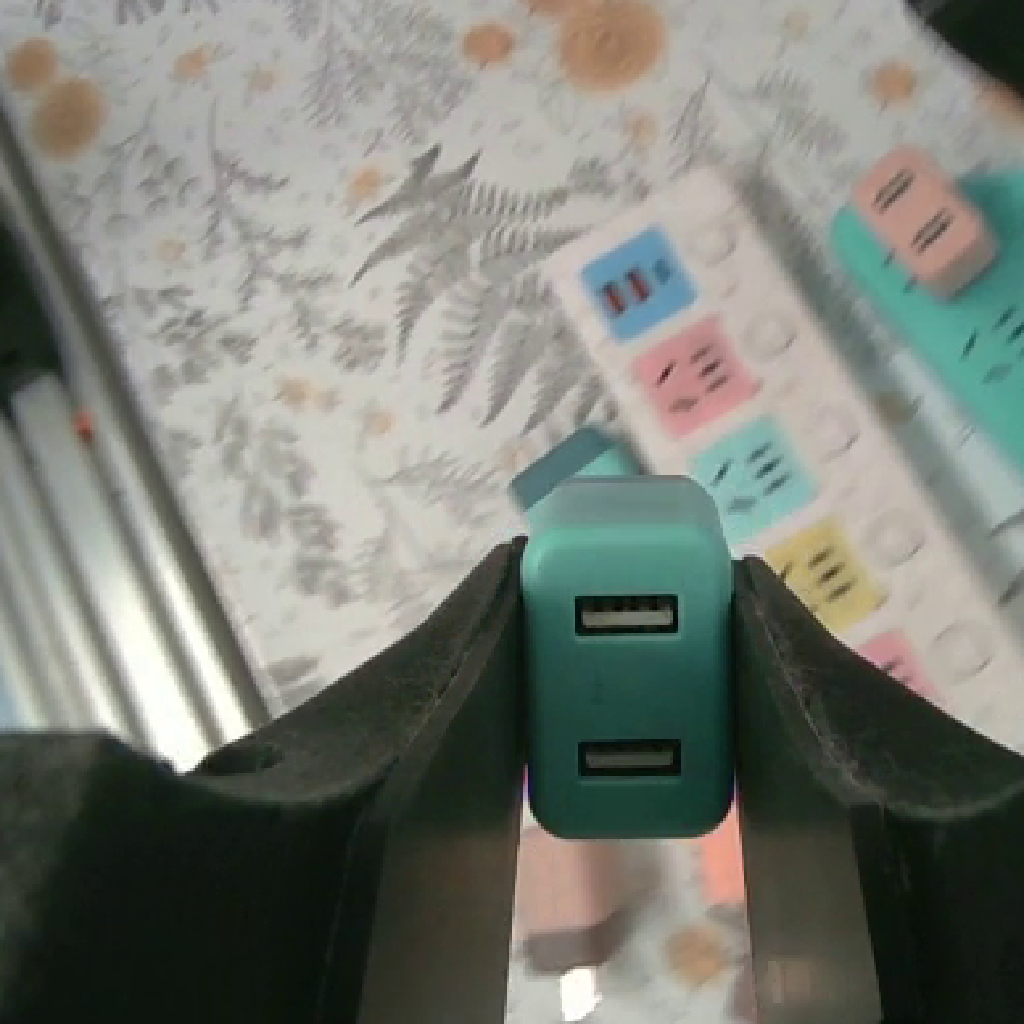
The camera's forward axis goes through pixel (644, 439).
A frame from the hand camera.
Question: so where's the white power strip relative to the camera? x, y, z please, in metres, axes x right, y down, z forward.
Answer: (0.023, -0.021, 0.370)

